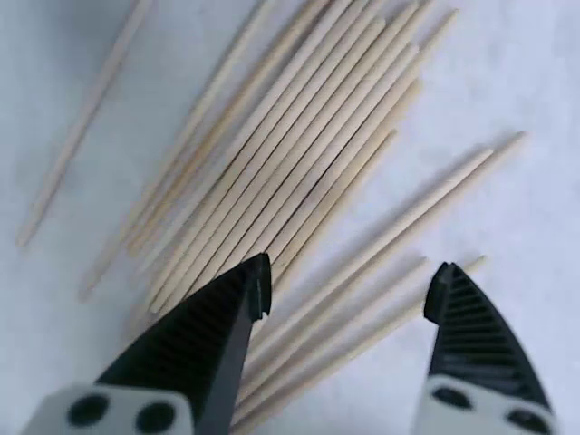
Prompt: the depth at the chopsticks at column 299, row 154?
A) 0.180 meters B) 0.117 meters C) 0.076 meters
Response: A) 0.180 meters

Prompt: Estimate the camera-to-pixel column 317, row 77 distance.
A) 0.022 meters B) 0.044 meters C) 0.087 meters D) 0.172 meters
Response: D) 0.172 meters

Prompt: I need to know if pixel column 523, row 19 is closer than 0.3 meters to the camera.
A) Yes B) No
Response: A) Yes

